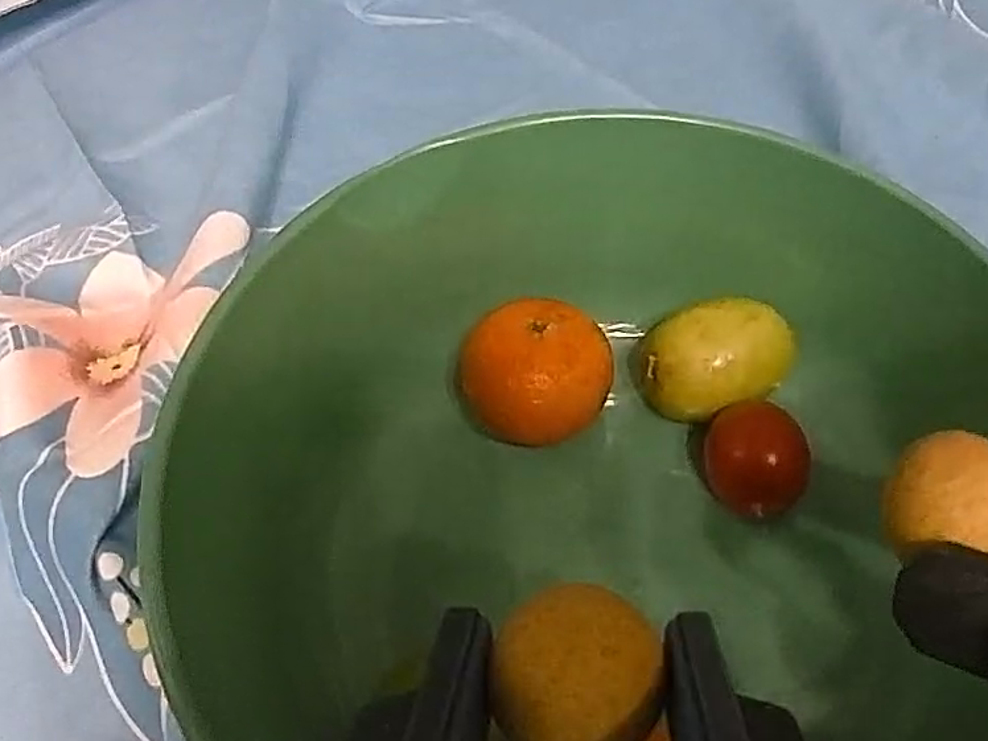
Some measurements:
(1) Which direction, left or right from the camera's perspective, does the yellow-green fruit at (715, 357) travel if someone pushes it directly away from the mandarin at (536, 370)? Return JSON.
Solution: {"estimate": "right"}
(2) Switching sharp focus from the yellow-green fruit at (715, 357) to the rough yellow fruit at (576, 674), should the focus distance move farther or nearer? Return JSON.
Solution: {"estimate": "nearer"}
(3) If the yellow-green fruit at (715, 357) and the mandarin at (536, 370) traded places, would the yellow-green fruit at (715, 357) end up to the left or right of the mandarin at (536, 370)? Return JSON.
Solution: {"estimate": "left"}
